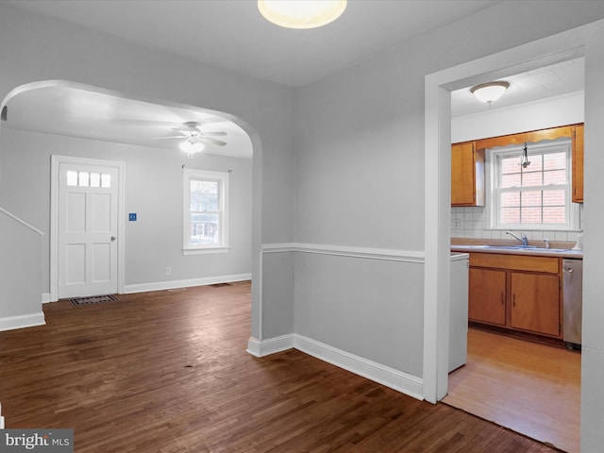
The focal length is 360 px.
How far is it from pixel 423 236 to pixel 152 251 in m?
5.37

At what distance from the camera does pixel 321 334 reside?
3.40 meters

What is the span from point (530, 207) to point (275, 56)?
12.0 feet

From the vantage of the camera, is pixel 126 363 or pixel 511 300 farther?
pixel 511 300

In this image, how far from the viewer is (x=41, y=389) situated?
106 inches

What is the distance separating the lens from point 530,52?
205 centimetres

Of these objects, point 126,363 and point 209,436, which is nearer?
point 209,436

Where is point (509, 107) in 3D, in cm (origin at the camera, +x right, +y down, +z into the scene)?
(253, -146, 445)

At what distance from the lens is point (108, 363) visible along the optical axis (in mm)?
3201

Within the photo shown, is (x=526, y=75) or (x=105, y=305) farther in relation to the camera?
(x=105, y=305)

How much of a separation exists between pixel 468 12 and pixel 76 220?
6.05 m

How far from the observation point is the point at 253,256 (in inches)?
140

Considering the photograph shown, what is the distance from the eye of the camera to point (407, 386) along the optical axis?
2.66 m

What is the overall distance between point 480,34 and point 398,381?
2441 mm

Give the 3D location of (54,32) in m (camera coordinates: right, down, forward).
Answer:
(-1.63, -1.27, 2.39)

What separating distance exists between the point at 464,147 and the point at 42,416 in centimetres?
513

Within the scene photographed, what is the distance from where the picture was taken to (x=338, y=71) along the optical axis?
324 cm

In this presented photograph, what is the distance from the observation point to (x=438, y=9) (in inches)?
89.5

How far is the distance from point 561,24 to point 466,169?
3008 millimetres

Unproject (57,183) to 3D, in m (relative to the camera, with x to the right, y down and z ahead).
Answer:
(-3.82, -0.67, 5.68)

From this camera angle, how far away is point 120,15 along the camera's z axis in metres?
2.36

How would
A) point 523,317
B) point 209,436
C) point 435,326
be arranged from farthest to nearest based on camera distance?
1. point 523,317
2. point 435,326
3. point 209,436

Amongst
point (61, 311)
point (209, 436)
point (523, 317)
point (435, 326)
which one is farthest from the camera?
point (61, 311)
